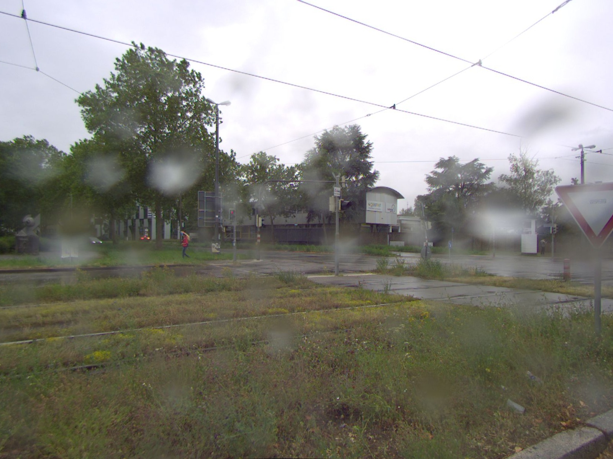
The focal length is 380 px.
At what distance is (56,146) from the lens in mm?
64815

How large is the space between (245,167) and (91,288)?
164 ft

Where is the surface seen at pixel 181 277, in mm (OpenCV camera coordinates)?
(-3424, 1271, 10158)

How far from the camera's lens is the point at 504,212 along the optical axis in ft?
16.4

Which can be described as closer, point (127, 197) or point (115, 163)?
point (115, 163)

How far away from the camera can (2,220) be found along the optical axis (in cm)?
4557

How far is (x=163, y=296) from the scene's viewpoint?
26.9 ft

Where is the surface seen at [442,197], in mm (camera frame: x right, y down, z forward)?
(18180, -4124, 51445)

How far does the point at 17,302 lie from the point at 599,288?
1434 centimetres

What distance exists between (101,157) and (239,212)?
36918 millimetres

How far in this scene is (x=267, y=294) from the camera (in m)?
8.95

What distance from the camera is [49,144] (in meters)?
65.4

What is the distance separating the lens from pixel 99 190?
32.1 meters

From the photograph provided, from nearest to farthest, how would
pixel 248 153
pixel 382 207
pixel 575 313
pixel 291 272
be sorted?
pixel 575 313 → pixel 291 272 → pixel 248 153 → pixel 382 207

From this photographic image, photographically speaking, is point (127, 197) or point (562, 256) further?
point (127, 197)

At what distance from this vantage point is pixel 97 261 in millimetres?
15480

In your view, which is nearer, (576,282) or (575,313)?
(575,313)

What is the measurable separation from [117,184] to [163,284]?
33109mm

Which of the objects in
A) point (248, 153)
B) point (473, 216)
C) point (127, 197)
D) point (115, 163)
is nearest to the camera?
point (115, 163)

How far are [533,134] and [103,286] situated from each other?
902cm

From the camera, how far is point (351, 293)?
352 inches

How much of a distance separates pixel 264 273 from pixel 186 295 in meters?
3.61

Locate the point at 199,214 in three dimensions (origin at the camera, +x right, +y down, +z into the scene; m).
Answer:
(-8.22, -1.08, 28.52)
